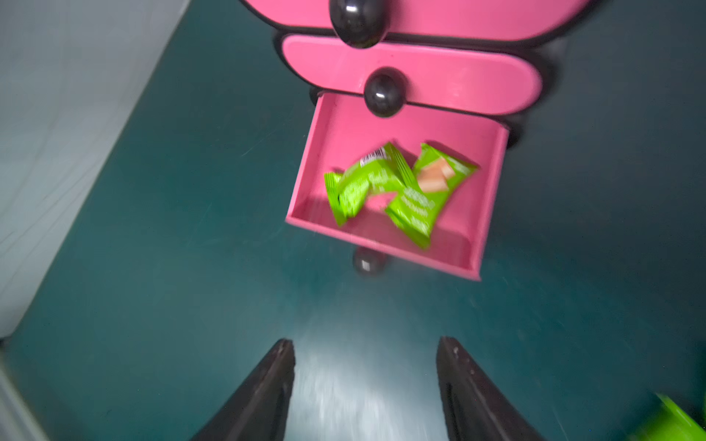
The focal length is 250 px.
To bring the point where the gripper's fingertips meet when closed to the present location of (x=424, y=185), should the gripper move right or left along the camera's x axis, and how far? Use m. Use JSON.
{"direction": "right", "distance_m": 0.057}

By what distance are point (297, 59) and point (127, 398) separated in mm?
413

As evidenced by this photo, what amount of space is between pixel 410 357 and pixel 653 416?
0.552 ft

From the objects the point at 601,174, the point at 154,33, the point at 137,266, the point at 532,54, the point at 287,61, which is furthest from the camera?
the point at 154,33

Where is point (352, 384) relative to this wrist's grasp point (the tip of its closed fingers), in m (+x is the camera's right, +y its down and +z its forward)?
(-0.007, 0.098, 0.139)

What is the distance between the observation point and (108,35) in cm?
40.6

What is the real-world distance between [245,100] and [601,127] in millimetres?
410

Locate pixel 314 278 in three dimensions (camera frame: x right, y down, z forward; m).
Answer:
(-0.048, 0.063, 0.267)

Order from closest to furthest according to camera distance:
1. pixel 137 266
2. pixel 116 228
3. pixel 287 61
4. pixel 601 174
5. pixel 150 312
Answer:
pixel 287 61
pixel 601 174
pixel 150 312
pixel 137 266
pixel 116 228

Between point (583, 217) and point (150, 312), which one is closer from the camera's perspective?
point (583, 217)

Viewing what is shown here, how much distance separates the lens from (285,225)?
0.29 metres

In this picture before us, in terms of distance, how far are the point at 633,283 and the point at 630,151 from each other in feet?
0.35

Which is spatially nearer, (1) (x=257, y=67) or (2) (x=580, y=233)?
(2) (x=580, y=233)

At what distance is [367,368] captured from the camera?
23.4cm

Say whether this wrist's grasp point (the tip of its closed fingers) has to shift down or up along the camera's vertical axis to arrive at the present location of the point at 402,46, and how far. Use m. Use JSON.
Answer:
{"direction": "up", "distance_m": 0.146}

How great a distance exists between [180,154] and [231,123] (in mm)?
93

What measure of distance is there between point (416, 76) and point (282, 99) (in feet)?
0.73

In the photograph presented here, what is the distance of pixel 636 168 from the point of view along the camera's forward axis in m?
0.21

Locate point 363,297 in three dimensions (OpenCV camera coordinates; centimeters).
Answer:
(0.4, 7.7, 24.9)

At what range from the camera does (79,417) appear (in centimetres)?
31.5

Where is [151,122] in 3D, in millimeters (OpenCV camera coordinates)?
(-340, -141, 403)

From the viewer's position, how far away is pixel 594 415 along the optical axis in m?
0.18

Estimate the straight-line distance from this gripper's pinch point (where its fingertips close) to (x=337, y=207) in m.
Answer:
0.15

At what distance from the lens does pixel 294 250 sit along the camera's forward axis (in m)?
0.28

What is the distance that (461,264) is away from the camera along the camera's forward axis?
21.1 cm

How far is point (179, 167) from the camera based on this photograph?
0.36 meters
